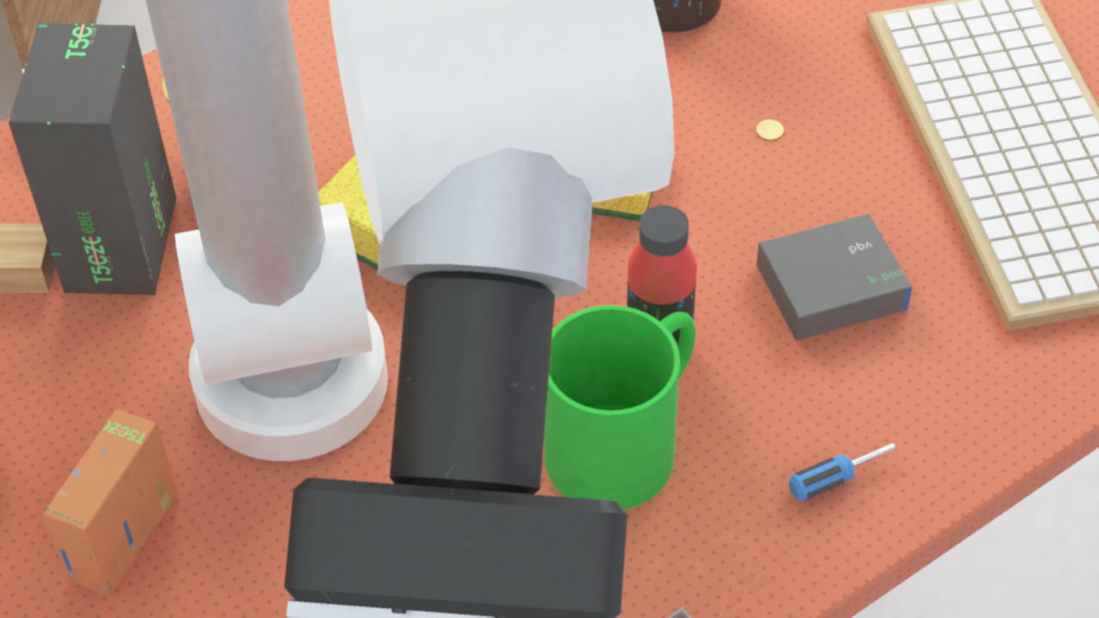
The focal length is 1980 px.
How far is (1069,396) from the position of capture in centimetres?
126.0

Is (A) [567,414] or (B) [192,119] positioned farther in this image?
(A) [567,414]

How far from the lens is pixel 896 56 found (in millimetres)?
1439

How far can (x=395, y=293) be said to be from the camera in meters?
1.324

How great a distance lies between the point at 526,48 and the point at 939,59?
0.839 meters

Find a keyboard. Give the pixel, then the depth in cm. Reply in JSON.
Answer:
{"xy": [1005, 146], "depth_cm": 137.6}

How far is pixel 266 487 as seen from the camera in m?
1.226

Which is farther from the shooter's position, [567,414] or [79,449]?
[79,449]

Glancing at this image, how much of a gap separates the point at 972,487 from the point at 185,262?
49.8 cm

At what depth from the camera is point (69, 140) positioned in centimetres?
121.0

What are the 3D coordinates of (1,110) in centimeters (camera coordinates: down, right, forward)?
(-26.4, -72.7, 262.1)

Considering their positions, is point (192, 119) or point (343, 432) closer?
point (192, 119)

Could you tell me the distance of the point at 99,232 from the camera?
4.188 ft

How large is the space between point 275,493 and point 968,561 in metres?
1.138

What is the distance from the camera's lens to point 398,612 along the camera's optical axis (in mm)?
647

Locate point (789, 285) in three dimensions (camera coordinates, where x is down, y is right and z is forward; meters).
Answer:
(-0.015, 0.157, 1.290)

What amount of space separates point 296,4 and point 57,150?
0.335m

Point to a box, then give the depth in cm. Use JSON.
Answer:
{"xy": [111, 502], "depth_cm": 114.2}

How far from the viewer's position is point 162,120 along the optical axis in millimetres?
1429
